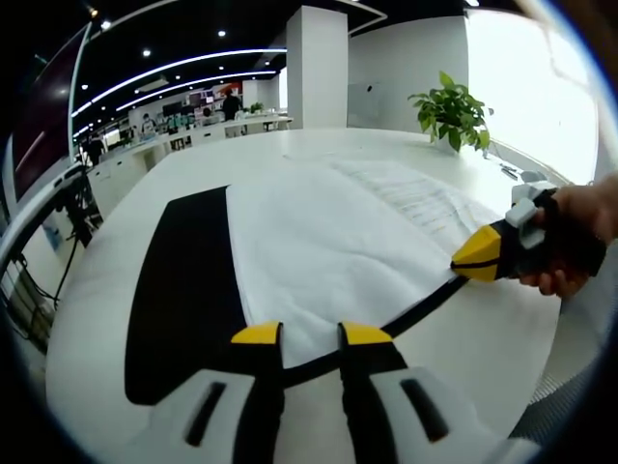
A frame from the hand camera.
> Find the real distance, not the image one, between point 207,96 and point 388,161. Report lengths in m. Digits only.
5.17
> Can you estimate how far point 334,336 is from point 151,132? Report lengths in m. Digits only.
5.91
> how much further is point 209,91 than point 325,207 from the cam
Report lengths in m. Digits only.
3.32
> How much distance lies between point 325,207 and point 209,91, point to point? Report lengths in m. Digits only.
5.32
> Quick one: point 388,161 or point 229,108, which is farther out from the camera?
point 229,108
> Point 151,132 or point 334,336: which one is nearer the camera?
point 334,336
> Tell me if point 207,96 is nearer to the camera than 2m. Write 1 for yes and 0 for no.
0
